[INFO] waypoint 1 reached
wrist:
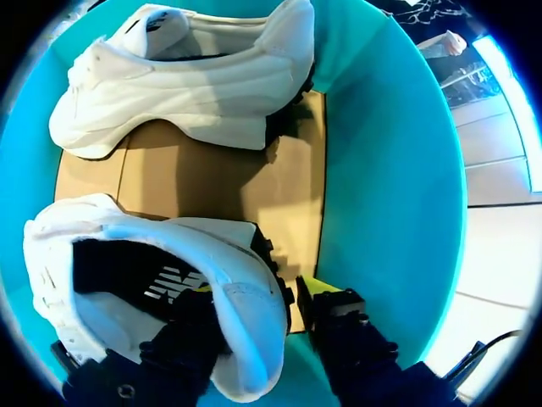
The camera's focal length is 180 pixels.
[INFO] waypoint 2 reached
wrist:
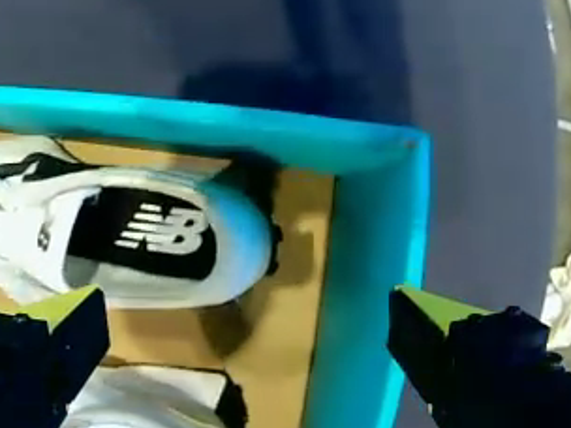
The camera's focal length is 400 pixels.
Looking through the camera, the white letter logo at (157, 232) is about 24.1 cm away.
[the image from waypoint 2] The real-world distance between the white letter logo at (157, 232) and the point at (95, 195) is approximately 6.1 cm.
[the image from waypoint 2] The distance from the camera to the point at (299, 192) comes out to 29.3 cm.
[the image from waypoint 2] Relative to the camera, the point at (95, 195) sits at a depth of 18.5 cm.
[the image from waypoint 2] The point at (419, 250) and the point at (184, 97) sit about 20.8 cm from each other.
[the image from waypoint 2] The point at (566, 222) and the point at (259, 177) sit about 139.1 cm from each other.
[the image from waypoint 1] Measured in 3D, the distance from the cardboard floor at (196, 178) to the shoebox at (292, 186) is 9.0 cm.
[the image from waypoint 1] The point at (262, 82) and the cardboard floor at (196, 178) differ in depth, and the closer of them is the point at (262, 82).
